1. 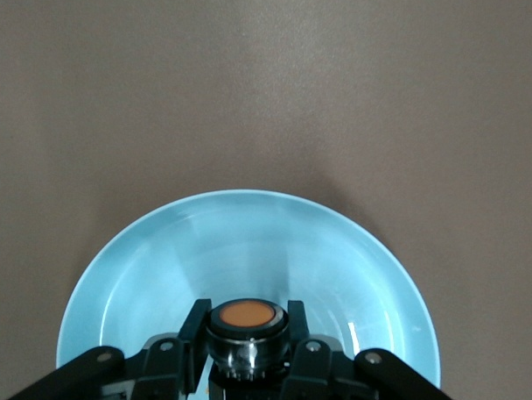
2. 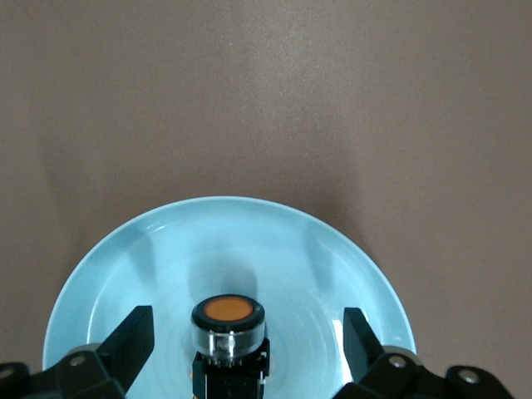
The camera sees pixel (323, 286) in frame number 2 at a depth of 170 mm.
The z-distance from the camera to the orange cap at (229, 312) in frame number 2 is 152 mm.
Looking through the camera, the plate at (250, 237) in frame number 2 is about 167 mm away.
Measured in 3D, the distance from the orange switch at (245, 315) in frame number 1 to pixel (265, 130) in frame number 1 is 89 mm.
